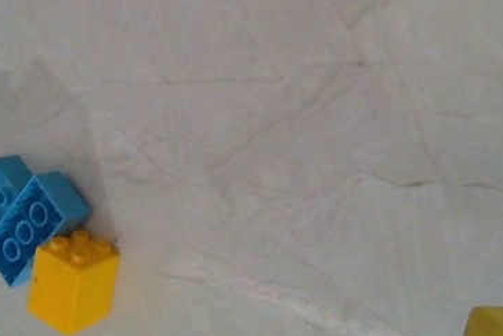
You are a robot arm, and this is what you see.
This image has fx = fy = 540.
<question>Pushing the blue lego at (6, 176) rightward: does that bring it nearer the image centre?</question>
<answer>yes</answer>
<question>Suppose the planner flips the frame vertically. Which side, right or left, holds the yellow-orange lego at (76, 268)?</question>
<answer>left</answer>
